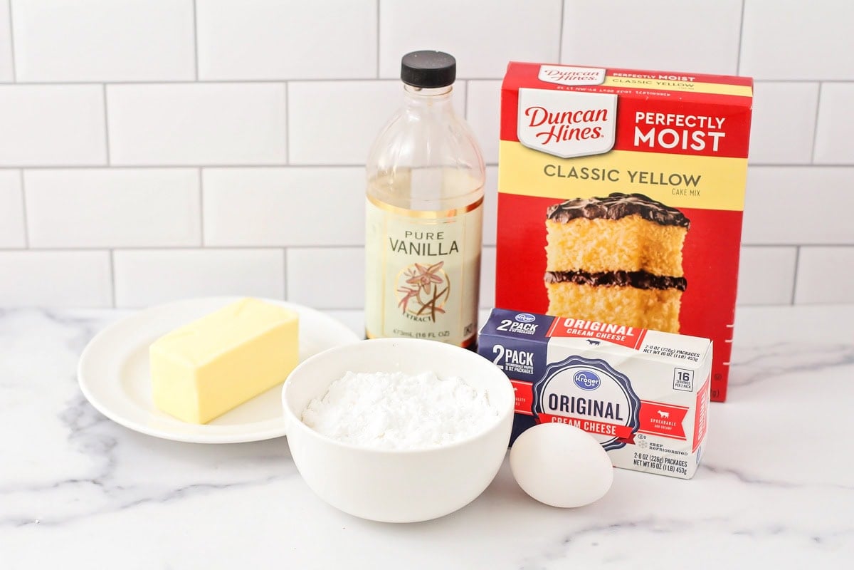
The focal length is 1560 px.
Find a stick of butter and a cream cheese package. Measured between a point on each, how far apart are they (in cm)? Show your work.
Stick of butter: pixel (223, 360), depth ≈ 88.2 cm
Cream cheese package: pixel (607, 385), depth ≈ 84.6 cm
Difference across the image ≈ 21.4 cm
Depth difference = 88.2 - 84.6 = 3.6 cm
Straight-line distance = √(difference across the image² + depth difference²) = √(21.4² + 3.6²) = 21.7 cm
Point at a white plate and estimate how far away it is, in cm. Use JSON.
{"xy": [131, 374], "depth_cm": 93.2}
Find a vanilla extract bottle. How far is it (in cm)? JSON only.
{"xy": [423, 213], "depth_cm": 88.7}
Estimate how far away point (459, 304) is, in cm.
91.9
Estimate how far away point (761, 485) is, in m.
0.853
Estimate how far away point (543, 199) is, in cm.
90.1
